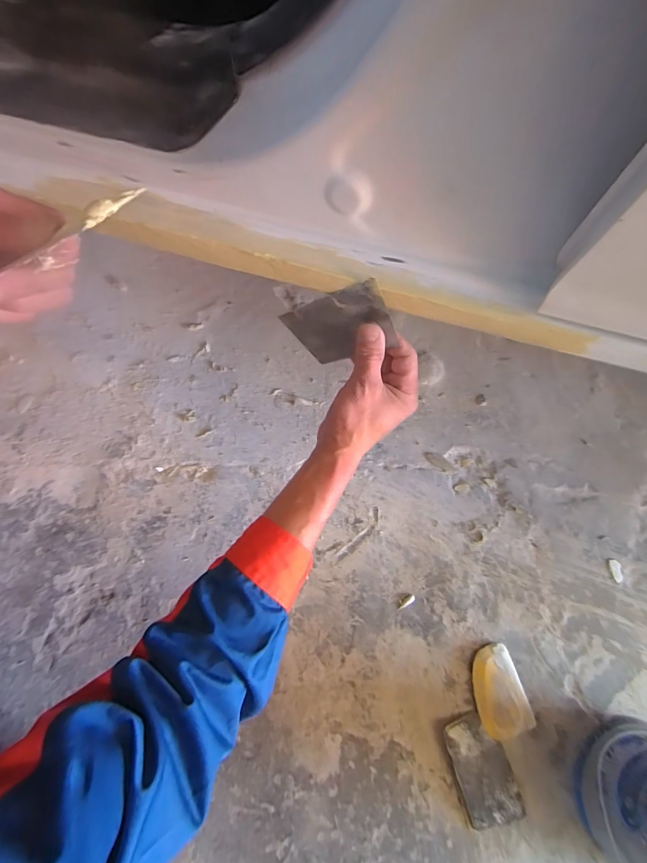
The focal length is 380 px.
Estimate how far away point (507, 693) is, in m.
0.484
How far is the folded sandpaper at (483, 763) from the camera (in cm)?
46.8
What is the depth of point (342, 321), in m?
0.373
